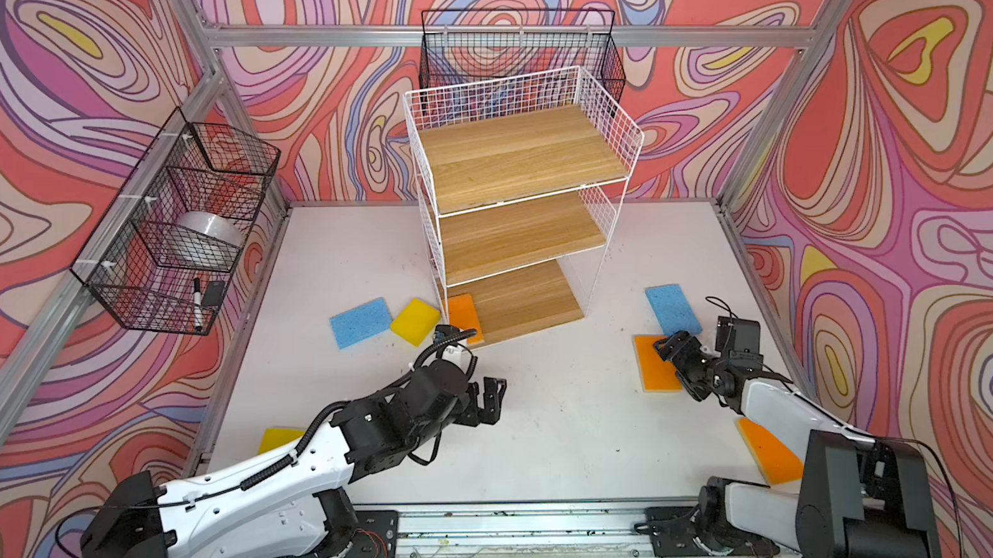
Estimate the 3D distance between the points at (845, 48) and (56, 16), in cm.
127.9
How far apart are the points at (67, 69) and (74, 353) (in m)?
0.39
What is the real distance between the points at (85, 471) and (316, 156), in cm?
75.3
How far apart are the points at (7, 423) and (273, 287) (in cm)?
58.5
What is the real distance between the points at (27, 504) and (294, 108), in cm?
80.7
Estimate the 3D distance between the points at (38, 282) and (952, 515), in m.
1.28
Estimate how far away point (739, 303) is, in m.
1.05
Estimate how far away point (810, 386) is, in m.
0.96
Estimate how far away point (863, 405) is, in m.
0.84
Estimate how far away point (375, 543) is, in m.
0.73
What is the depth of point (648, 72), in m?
1.02
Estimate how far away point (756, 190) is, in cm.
116.3
